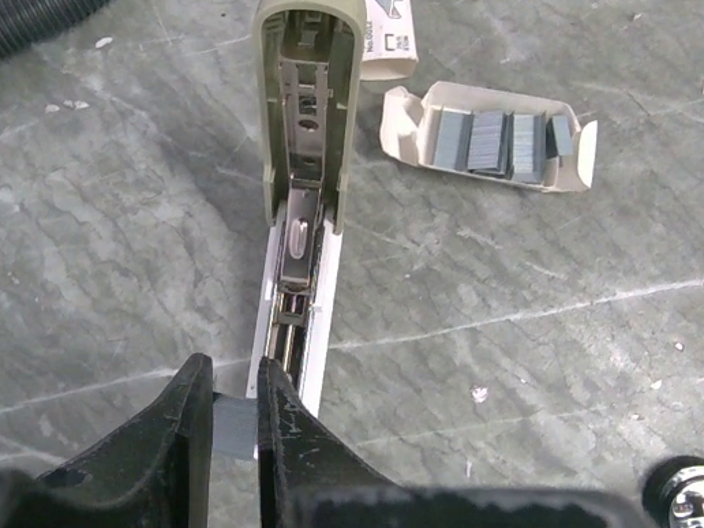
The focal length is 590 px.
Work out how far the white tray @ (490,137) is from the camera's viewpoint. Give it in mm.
Maybe 252 millimeters.

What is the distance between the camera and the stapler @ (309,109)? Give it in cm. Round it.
About 18 centimeters from the camera.

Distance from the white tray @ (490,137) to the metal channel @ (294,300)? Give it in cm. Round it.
I get 11 centimeters.

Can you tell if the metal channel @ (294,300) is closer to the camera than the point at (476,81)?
Yes.

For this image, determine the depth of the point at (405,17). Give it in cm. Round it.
Approximately 25 centimeters.

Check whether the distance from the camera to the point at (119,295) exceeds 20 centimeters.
Yes.

